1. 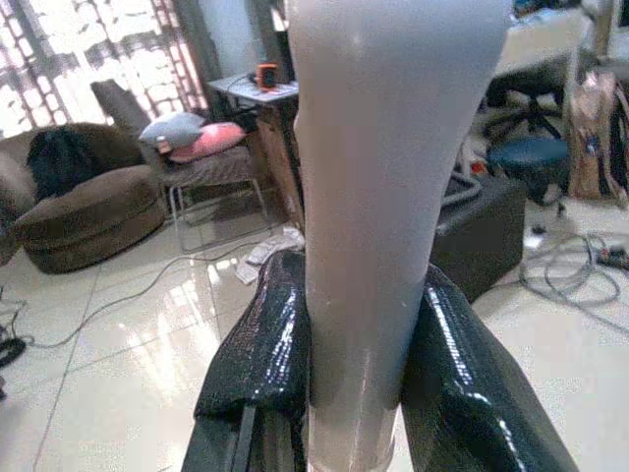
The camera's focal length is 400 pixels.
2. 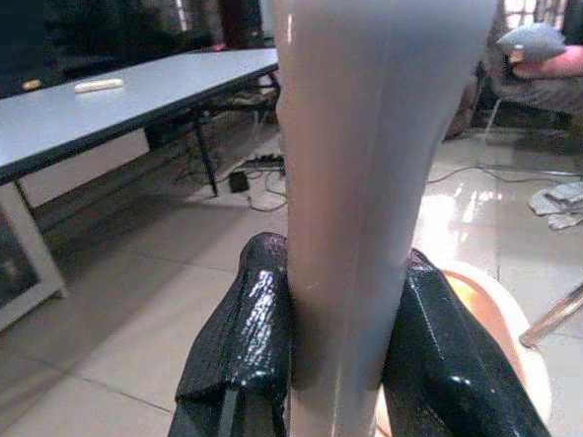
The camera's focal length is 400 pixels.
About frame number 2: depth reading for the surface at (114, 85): 41 inches
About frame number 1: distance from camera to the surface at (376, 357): 3 inches
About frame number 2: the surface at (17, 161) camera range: 23 inches
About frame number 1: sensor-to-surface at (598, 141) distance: 53 inches
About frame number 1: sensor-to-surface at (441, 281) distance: 3 inches
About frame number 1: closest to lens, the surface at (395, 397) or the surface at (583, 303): the surface at (395, 397)
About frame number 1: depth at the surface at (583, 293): 43 inches
